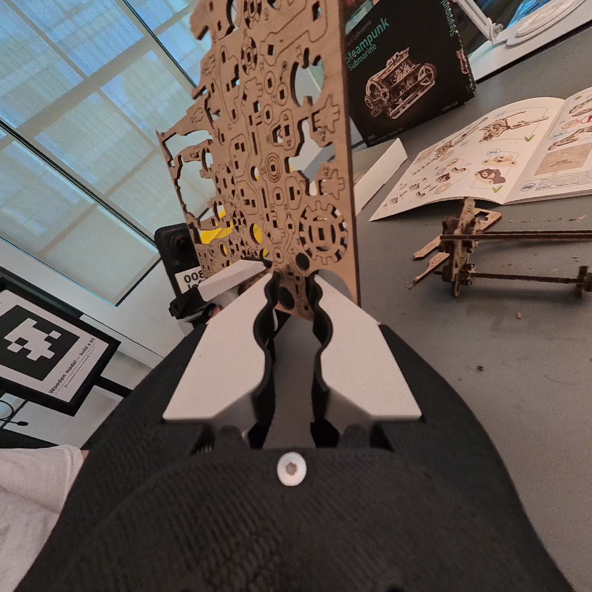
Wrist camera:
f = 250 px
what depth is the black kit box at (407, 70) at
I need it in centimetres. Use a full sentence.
In camera coordinates, the black kit box at (407, 70) has a depth of 37.1 centimeters.

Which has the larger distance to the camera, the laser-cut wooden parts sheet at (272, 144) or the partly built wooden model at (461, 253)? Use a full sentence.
Given the laser-cut wooden parts sheet at (272, 144) and the partly built wooden model at (461, 253), the farther one from the lens is the partly built wooden model.

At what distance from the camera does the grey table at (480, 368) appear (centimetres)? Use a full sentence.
From the viewpoint of this photo, the grey table at (480, 368) is 14.5 centimeters away.

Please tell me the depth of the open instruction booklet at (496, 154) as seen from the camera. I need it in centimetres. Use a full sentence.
Relative to the camera, the open instruction booklet at (496, 154) sits at a depth of 23.2 centimeters.

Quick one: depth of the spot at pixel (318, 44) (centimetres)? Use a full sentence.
Seen from the camera, the spot at pixel (318, 44) lies at a depth of 8.9 centimeters.

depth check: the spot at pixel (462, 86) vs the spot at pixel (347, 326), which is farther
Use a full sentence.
Of the two, the spot at pixel (462, 86) and the spot at pixel (347, 326), the farther is the spot at pixel (462, 86).

